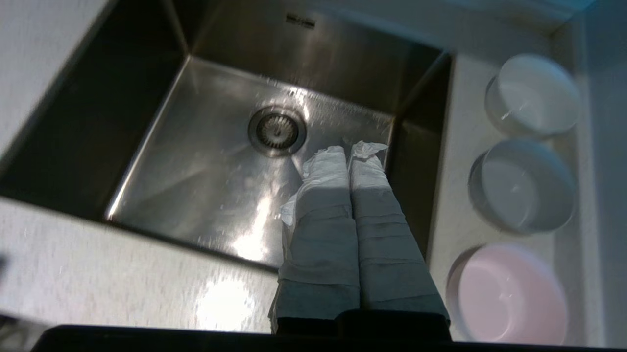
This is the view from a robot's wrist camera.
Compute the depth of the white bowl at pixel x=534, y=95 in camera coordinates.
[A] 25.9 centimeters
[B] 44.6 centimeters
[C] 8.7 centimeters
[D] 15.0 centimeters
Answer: B
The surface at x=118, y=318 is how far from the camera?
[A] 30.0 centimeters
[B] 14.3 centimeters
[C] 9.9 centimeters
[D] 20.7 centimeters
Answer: A
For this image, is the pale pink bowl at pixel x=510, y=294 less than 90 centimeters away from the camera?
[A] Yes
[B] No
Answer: A
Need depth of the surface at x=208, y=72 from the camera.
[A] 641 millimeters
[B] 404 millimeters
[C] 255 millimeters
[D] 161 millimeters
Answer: A
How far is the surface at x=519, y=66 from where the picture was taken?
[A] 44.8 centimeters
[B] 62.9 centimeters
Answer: A
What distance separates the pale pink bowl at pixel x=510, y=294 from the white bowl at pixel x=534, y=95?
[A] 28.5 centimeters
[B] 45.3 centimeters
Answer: A
